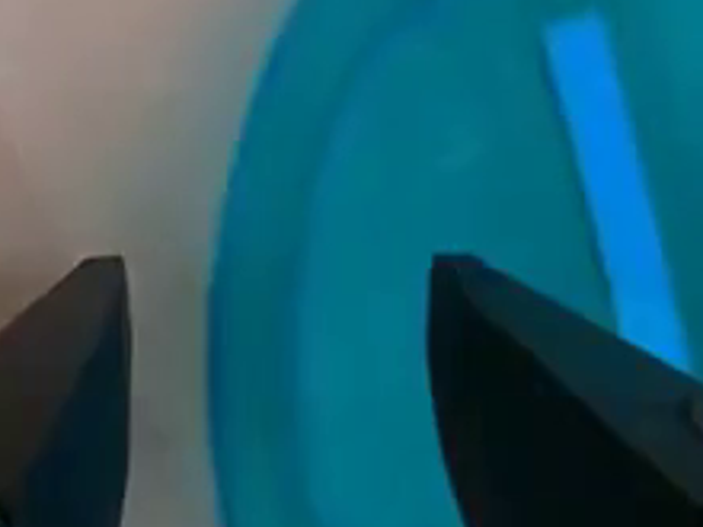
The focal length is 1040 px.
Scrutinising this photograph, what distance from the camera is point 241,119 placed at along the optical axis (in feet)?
0.43

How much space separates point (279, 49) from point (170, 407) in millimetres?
48

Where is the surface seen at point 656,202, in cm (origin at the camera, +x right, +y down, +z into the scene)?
(4.6, -1.0, 17.1)

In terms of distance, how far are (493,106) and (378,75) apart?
0.065 ft

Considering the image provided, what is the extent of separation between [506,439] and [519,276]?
0.219 feet

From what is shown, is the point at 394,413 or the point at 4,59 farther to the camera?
the point at 394,413

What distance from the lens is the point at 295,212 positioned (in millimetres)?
136

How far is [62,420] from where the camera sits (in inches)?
2.75

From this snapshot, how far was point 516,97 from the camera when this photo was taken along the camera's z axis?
15.5 centimetres

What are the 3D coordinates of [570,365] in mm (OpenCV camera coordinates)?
(16, 8, 84)

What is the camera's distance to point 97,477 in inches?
3.35

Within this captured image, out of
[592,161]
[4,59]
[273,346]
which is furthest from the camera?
[592,161]

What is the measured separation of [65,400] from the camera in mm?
72

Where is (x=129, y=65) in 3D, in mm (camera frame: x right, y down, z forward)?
(-27, -24, 122)

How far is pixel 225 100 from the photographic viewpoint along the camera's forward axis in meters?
0.13

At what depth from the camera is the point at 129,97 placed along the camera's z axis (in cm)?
12.2

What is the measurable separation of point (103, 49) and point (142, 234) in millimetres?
23

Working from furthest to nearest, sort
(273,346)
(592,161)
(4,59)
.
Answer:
(592,161)
(273,346)
(4,59)

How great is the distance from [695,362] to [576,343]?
0.310 ft

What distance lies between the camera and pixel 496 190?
154 millimetres

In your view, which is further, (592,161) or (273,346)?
(592,161)

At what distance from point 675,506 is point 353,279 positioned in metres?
0.08
